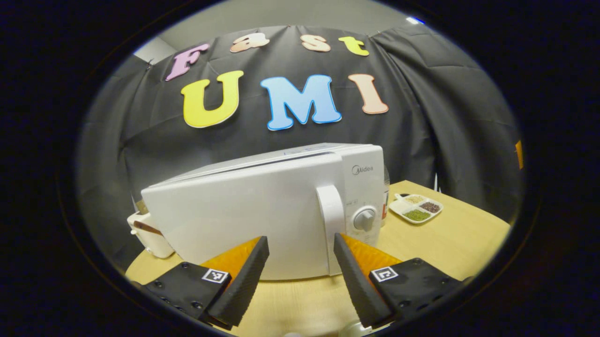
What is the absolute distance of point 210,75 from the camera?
543 mm

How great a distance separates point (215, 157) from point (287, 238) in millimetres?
596

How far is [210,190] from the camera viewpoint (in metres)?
0.159

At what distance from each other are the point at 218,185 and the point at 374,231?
10.27 inches

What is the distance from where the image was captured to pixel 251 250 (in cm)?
11.1

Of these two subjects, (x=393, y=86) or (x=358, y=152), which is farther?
(x=393, y=86)

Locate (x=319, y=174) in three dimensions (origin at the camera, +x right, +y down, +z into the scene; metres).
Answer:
(0.022, 0.004, 0.163)

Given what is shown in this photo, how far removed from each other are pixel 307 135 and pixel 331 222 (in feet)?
1.990

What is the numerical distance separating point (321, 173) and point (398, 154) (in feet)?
2.554

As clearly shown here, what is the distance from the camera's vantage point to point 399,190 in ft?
1.722

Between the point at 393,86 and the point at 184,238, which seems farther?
the point at 393,86

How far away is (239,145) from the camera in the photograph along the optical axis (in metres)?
0.637

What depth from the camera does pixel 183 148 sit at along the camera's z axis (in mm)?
547

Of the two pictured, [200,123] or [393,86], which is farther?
[393,86]

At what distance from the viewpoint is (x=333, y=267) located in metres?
0.182

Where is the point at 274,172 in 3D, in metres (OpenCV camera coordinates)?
(-0.027, 0.002, 0.159)

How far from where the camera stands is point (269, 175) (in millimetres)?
159

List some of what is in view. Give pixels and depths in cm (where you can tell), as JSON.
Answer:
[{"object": "wooden table", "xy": [450, 238]}, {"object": "white handle", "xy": [330, 224], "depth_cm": 14.7}, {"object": "toaster", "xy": [150, 234]}]
